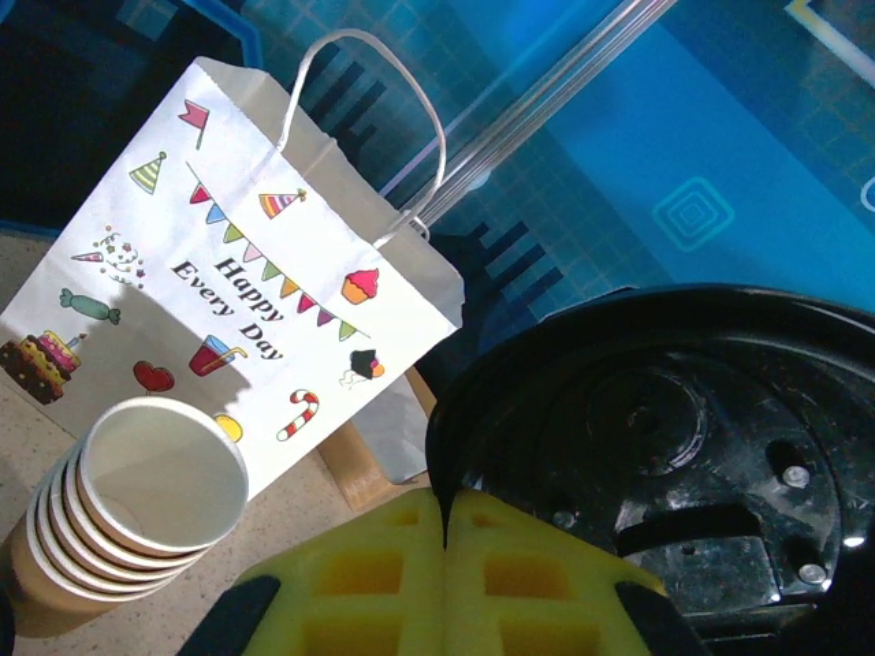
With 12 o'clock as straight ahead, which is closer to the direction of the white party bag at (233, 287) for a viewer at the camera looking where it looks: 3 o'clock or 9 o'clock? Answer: 9 o'clock
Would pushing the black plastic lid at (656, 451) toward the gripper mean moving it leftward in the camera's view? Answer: yes
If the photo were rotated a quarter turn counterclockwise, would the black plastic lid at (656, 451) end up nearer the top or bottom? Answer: top
